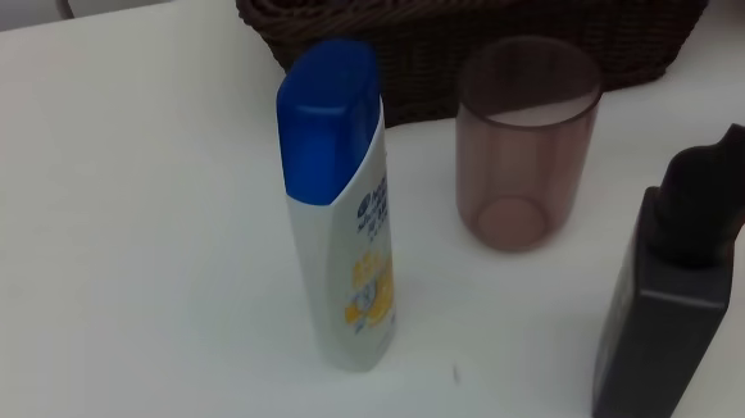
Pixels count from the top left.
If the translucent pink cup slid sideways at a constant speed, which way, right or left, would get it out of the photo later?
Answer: Left
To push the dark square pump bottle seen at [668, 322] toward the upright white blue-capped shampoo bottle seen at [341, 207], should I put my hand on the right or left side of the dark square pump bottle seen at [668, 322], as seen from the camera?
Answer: Right
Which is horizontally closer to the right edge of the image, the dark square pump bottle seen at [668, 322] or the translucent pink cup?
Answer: The dark square pump bottle
